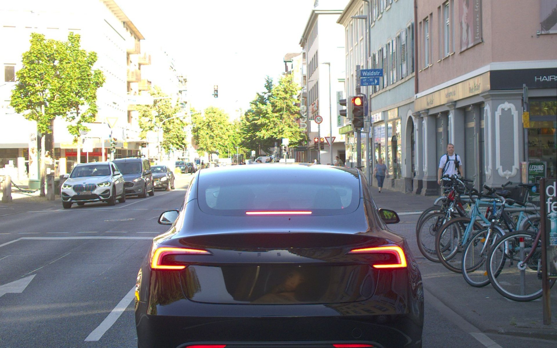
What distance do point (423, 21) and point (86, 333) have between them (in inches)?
1301

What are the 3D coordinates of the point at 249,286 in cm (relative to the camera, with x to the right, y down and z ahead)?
(-16, 67, 576)

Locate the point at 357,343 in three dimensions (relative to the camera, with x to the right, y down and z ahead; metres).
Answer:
(0.46, 0.98, 5.69)

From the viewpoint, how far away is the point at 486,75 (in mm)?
28792

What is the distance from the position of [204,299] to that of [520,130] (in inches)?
887

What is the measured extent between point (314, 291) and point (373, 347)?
0.47m

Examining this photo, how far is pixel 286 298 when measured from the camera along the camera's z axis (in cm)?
568

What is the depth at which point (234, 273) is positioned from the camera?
5.87 meters

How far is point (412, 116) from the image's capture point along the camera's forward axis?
142 ft

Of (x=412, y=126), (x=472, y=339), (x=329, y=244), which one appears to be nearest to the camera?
(x=329, y=244)

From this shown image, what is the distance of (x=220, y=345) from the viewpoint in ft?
18.6

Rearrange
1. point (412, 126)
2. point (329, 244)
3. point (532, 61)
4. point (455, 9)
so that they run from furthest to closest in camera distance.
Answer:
point (412, 126), point (455, 9), point (532, 61), point (329, 244)

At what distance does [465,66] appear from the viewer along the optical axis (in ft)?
105

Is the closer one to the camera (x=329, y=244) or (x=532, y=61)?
(x=329, y=244)

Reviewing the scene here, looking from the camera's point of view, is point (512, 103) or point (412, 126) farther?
point (412, 126)

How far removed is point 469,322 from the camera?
9276 mm

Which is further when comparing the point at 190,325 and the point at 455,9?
the point at 455,9

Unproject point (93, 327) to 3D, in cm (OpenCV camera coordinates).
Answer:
(-166, 141, 902)

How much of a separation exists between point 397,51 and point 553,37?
70.1 feet

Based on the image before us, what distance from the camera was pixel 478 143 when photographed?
32.3 meters

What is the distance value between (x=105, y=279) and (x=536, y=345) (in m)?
6.20

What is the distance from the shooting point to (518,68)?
2702 centimetres

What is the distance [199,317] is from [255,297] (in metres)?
0.34
